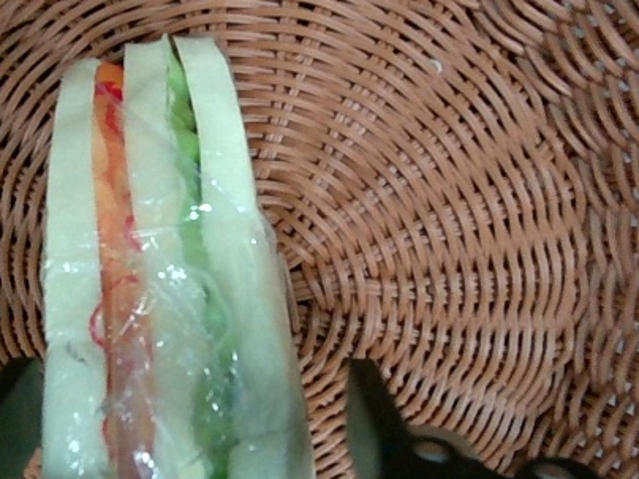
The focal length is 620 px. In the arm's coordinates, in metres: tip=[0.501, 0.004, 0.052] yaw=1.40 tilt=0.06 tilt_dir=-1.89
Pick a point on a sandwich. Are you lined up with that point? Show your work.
Sandwich: pixel (162, 315)
Spot straight below the gripper: (197, 376)
Offset right in the picture ≈ -0.002 m
Offset up in the picture ≈ 0.030 m
Picture right, in the arm's axes = (cos(yaw), sin(yaw)) = (cos(1.40), sin(1.40)) = (0.170, 0.985)
Picture up, in the arm's axes = (-sin(yaw), cos(yaw)) = (-0.985, 0.170)
Move = offset right * picture right + offset up * picture up = -0.002 * (0.170, 0.985) + 0.030 * (-0.985, 0.170) = (-0.030, 0.003) m
Goal = tip + move = (0.501, 0.004) + (-0.030, 0.003) = (0.471, 0.007) m
Length of the move = sqrt((-0.030)^2 + 0.003^2) = 0.030 m
Lined up (within 0.02 m)? 0.030 >= 0.02, so no
